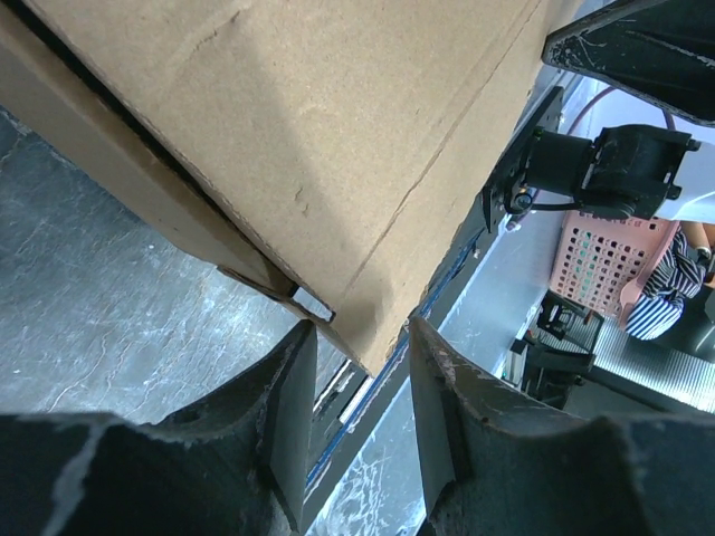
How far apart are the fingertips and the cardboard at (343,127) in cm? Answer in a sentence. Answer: From the end effector fingertips to the cardboard at (343,127) it is 7 cm.
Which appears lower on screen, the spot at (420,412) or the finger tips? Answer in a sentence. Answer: In the photo, the spot at (420,412) appears lower than the finger tips.
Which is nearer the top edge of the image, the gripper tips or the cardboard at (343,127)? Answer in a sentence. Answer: The cardboard at (343,127) is closer to the top edge than the gripper tips.
